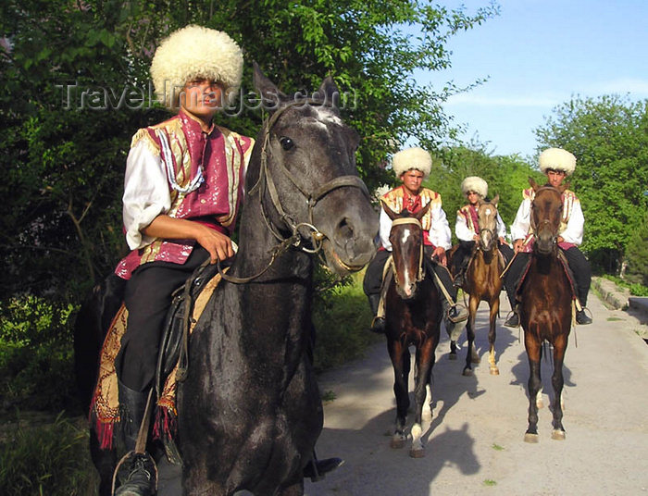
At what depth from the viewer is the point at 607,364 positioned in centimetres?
1130

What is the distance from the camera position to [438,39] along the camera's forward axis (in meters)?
10.2

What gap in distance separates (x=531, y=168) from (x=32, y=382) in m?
42.1

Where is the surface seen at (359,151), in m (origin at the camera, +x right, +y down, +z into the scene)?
(0.47, -1.28, 8.84)

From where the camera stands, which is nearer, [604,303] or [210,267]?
[210,267]

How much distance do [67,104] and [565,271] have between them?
5.94 metres

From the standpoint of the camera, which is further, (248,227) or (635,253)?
(635,253)

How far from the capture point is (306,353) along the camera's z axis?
3539 millimetres

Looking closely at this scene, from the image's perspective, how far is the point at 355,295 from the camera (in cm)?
1688

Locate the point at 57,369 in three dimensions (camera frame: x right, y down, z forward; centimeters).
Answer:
(-290, 133, 730)

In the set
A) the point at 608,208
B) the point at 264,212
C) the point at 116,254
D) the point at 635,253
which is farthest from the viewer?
the point at 608,208

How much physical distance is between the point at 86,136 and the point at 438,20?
538 cm

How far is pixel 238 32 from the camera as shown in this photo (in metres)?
8.41

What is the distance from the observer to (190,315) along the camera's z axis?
3.32m

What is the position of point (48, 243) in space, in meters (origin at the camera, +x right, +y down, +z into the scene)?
(-3.27, -0.05, 7.96)

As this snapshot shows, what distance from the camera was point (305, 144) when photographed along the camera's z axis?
2.83 metres

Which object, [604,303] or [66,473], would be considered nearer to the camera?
[66,473]

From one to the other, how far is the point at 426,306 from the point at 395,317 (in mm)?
365

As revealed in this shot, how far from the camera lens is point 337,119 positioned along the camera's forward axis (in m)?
2.94

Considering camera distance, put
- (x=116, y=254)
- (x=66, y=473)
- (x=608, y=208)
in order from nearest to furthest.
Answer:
(x=66, y=473) < (x=116, y=254) < (x=608, y=208)

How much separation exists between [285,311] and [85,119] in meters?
5.34

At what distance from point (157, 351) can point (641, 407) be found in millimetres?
7307

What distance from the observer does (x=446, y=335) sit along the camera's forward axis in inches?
573
